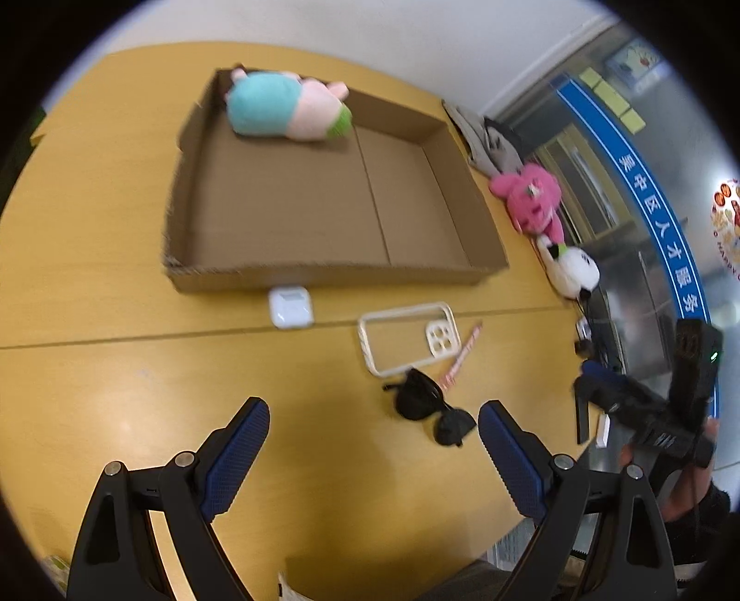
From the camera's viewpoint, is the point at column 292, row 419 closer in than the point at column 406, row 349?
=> yes
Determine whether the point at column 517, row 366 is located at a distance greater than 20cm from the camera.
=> yes
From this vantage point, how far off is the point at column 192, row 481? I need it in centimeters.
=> 6.1
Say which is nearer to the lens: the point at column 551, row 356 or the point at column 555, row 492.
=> point at column 555, row 492
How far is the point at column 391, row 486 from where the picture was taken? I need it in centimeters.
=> 28.0
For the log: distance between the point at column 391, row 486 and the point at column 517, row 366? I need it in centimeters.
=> 31.0
